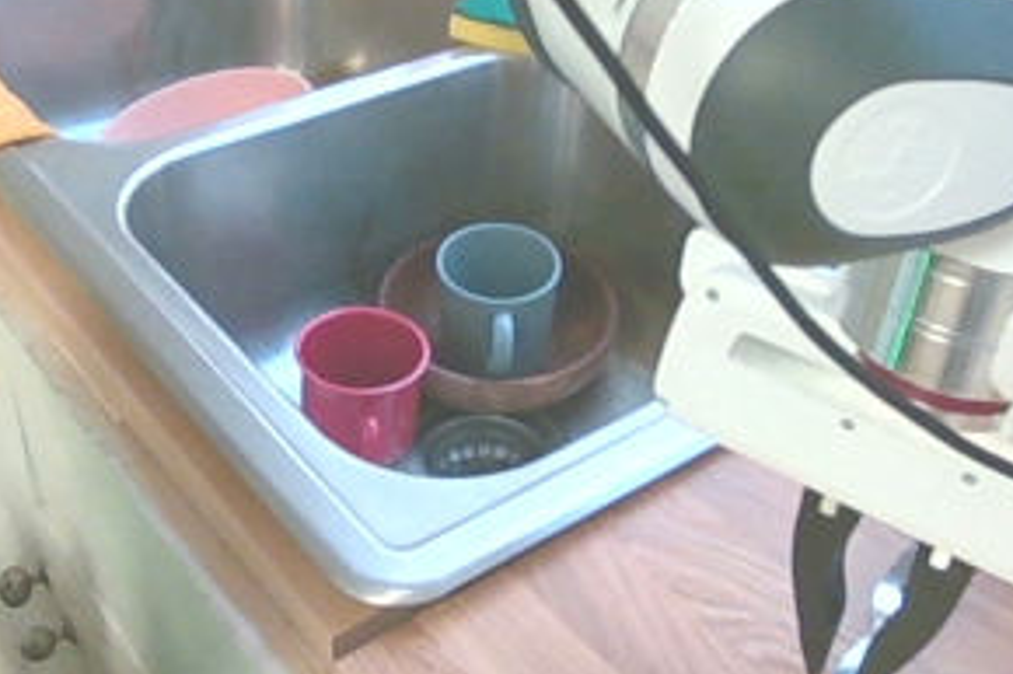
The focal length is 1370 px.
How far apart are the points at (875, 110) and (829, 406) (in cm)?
17.6
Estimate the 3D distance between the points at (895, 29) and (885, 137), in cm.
2.8
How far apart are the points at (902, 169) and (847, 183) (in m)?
0.01
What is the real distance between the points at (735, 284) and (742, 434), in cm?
6.2
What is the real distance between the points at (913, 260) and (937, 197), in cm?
6.6
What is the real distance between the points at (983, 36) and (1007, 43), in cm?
0.7
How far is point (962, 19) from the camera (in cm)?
33.8
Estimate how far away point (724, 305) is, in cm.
50.0
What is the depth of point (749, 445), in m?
0.52
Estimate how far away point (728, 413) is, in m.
0.52
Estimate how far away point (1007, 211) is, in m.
0.36
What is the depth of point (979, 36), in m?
0.34
